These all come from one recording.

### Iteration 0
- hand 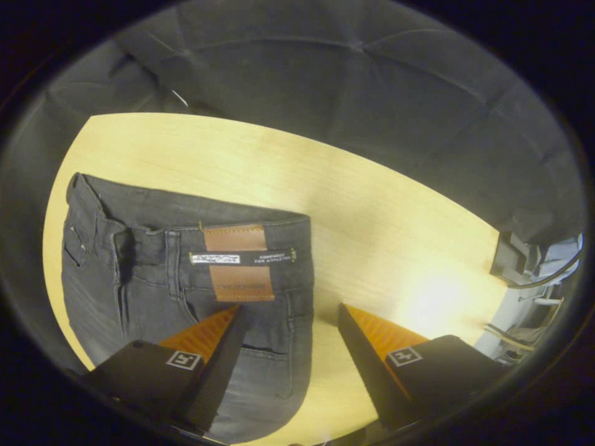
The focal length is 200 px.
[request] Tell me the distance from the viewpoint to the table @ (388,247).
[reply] 145mm

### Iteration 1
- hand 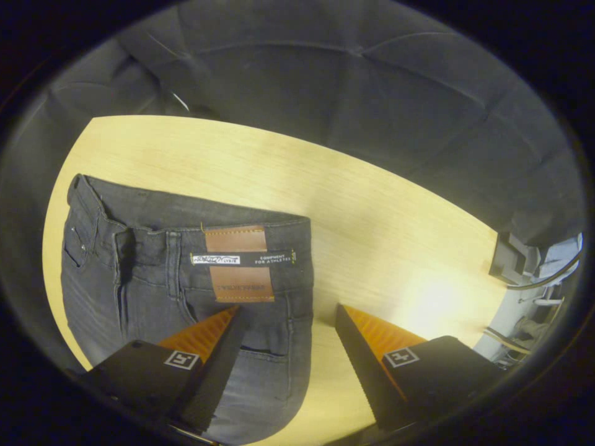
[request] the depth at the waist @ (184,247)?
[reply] 129mm
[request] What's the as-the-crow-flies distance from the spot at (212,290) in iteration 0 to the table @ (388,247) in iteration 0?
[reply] 141mm
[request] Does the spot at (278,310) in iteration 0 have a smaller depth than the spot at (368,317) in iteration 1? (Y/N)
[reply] N

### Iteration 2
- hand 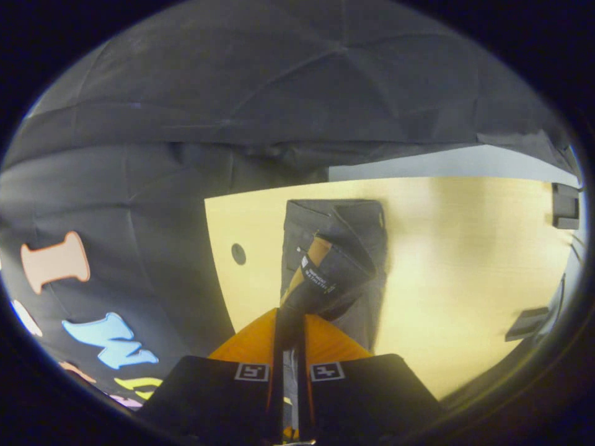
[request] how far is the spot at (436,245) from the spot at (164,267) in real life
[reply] 656mm
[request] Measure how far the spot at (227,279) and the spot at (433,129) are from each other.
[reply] 933mm

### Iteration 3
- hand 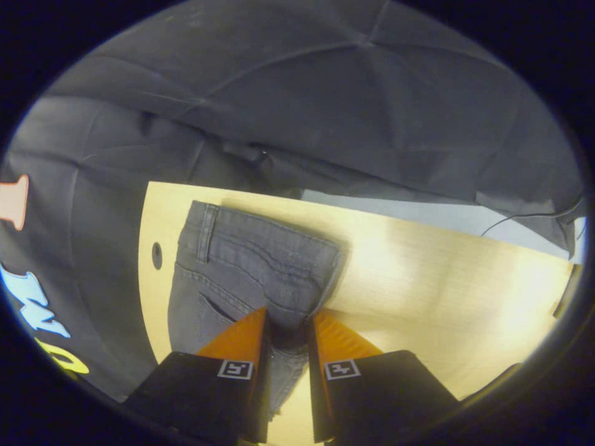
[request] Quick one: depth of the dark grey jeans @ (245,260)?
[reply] 152mm
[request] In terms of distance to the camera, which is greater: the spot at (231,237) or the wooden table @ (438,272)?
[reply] the spot at (231,237)
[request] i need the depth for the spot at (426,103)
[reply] 254mm

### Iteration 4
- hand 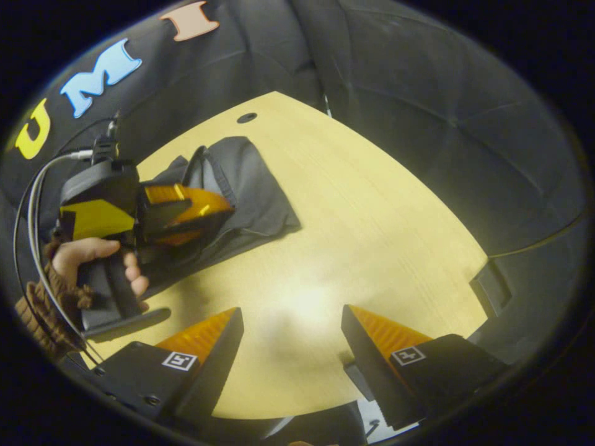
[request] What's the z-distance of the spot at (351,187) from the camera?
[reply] 240mm
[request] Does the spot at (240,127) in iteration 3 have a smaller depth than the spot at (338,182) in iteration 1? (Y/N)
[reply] N
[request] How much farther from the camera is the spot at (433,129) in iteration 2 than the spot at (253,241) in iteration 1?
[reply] 408mm
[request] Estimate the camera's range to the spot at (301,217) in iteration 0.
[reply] 137mm
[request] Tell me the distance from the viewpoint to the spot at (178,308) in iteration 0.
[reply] 125mm
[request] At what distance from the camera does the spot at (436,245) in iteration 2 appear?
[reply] 191mm
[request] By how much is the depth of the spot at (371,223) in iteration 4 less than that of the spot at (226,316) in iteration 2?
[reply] 408mm
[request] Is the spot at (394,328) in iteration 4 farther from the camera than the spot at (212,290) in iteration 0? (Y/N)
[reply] N
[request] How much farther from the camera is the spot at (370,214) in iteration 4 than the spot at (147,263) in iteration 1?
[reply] 90mm
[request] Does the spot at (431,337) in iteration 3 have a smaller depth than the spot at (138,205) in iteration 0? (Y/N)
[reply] Y
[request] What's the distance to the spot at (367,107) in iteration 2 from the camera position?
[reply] 435mm
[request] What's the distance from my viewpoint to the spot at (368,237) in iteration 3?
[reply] 124mm
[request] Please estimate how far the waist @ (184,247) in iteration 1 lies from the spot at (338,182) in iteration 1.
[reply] 128mm
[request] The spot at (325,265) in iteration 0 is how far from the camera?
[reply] 142mm
